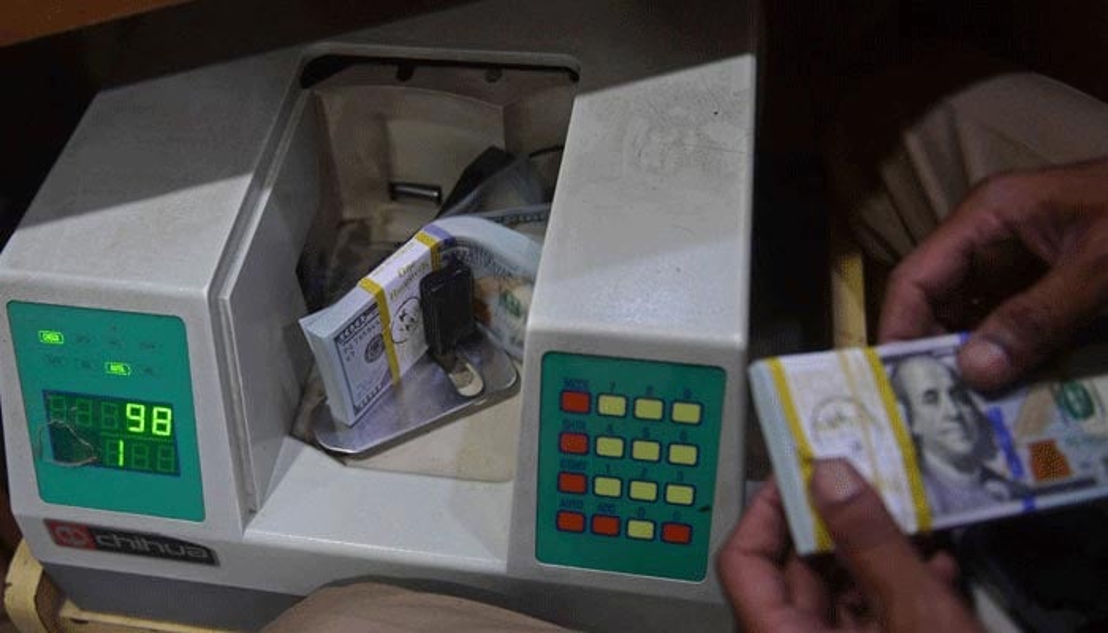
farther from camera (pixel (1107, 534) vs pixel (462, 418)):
Pixel (462, 418)
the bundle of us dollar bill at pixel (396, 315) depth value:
89 cm
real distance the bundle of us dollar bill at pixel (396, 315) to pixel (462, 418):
7 cm
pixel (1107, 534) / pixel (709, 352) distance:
18 cm
